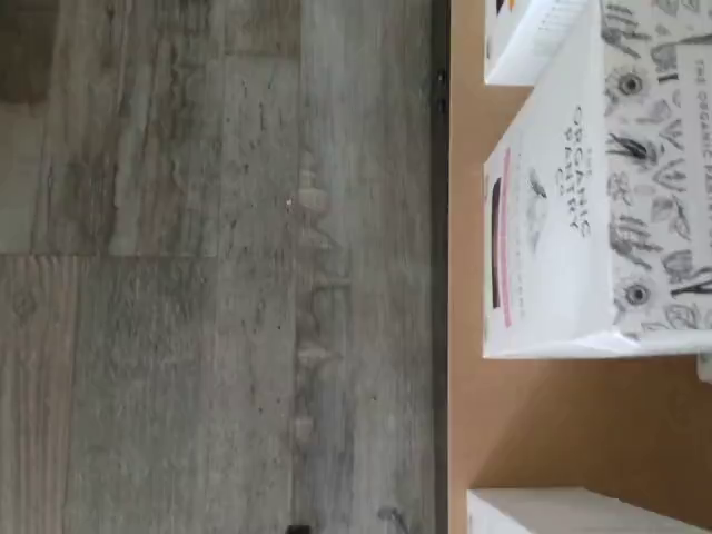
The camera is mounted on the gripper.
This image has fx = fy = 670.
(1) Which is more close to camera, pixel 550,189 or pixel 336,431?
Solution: pixel 550,189
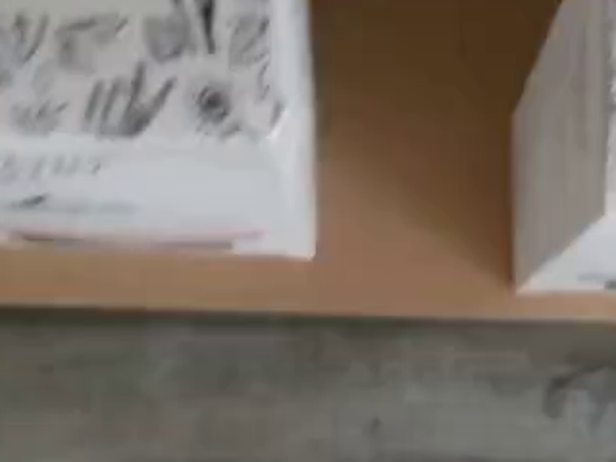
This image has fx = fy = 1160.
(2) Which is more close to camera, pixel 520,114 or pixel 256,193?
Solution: pixel 256,193
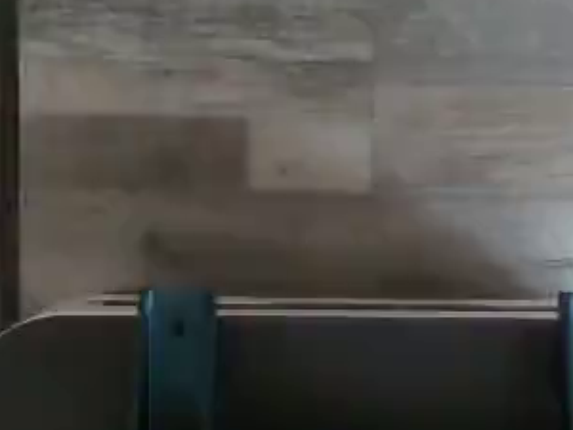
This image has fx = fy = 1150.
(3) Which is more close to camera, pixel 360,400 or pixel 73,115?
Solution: pixel 360,400
